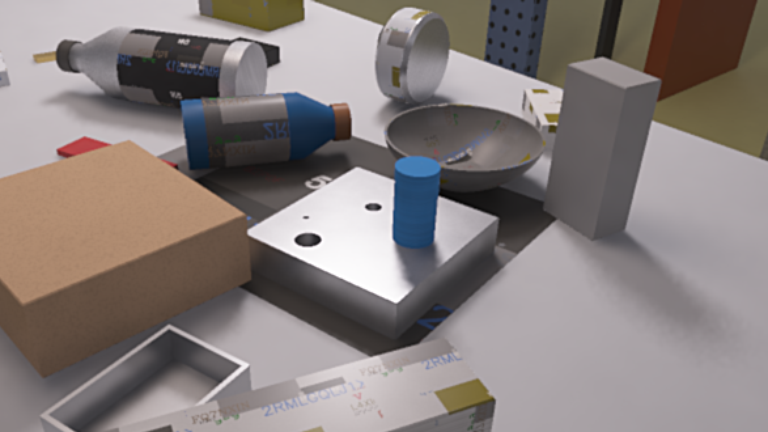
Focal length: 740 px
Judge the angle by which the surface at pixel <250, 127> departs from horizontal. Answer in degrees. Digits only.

62

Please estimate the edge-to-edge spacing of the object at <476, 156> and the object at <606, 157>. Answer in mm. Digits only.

12

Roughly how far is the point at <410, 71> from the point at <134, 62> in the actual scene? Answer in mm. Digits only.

242

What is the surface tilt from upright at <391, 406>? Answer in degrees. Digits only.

90

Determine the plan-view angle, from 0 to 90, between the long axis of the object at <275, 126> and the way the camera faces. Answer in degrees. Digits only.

72

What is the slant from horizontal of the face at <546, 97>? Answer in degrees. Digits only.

0

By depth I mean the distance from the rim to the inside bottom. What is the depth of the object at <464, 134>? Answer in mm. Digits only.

34

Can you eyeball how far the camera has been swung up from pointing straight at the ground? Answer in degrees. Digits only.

60

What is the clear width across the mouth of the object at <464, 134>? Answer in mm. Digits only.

116

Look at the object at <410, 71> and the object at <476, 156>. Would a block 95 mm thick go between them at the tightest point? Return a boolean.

false

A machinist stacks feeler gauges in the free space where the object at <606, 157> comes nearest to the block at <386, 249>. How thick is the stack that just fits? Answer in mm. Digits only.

66

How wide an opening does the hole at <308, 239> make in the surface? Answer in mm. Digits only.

17

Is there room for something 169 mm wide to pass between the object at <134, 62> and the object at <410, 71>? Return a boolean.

false

